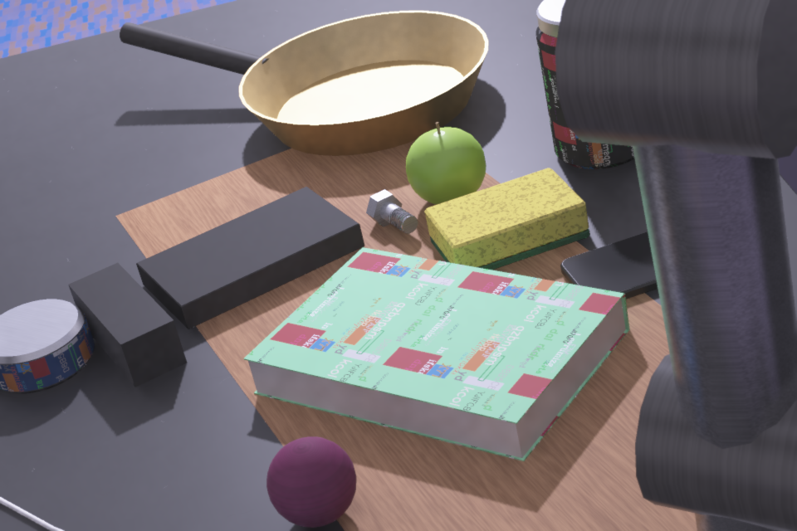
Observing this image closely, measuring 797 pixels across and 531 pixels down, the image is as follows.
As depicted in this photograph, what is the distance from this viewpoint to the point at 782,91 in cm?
60.2

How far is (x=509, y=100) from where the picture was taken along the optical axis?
1.48m

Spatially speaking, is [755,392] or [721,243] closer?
[721,243]

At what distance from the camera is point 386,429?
1080 millimetres

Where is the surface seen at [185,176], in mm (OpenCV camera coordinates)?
(-198, -83, 1472)

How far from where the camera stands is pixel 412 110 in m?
1.40

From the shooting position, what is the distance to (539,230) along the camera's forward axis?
122.3cm

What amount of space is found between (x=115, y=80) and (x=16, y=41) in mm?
2076

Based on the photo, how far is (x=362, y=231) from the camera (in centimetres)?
131.9

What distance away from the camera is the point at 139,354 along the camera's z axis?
1.18 metres

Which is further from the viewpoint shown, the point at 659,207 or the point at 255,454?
the point at 255,454

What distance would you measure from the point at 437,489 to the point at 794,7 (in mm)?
495

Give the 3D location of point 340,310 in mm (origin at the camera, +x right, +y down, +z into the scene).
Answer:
(-42, 33, 1160)

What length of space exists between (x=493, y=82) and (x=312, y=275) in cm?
34.2

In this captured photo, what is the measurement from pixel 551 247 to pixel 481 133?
227 millimetres

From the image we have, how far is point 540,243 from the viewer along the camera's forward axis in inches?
48.39

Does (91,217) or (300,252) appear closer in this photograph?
(300,252)
